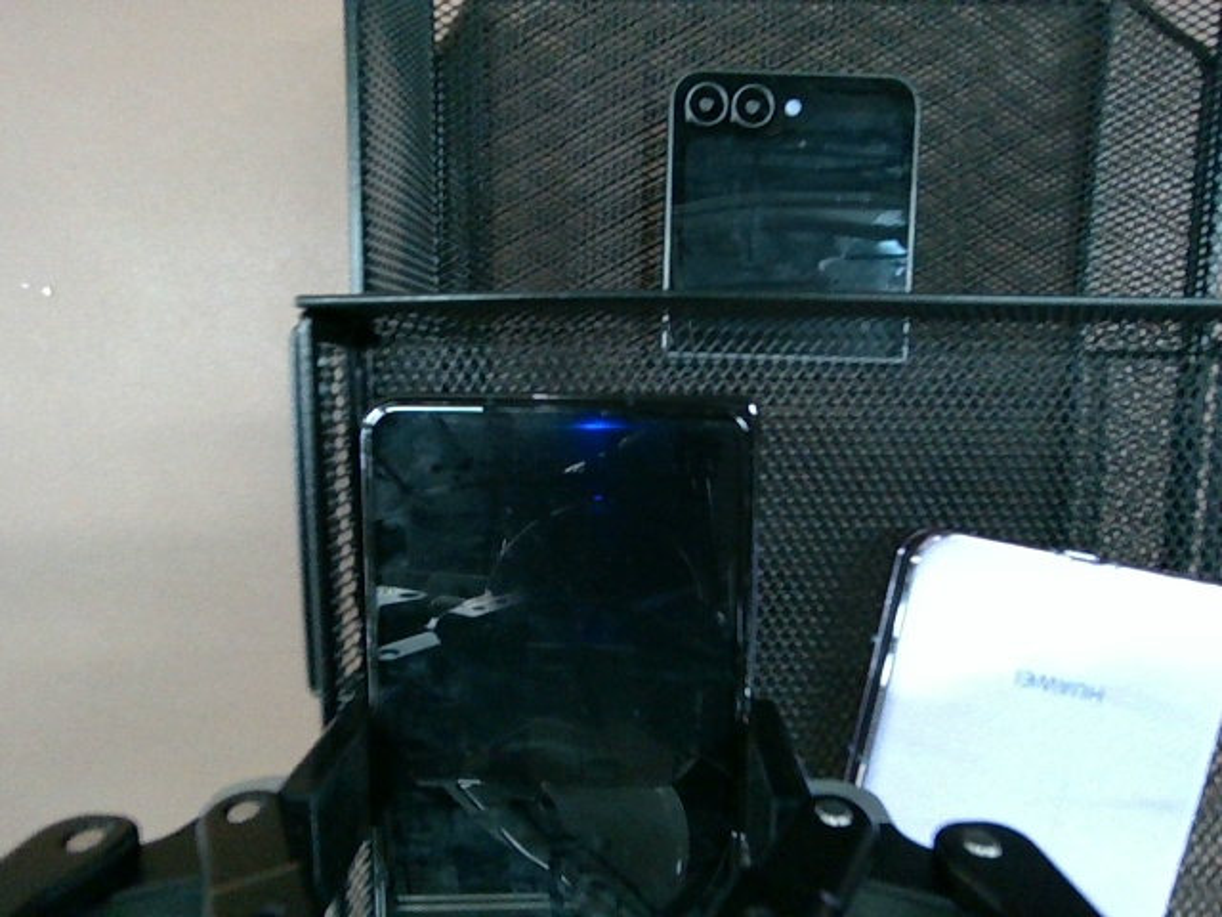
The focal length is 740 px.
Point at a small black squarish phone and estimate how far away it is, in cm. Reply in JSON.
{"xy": [791, 170], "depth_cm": 21.1}
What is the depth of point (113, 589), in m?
0.31
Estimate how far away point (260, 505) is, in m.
0.30
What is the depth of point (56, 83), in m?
0.29
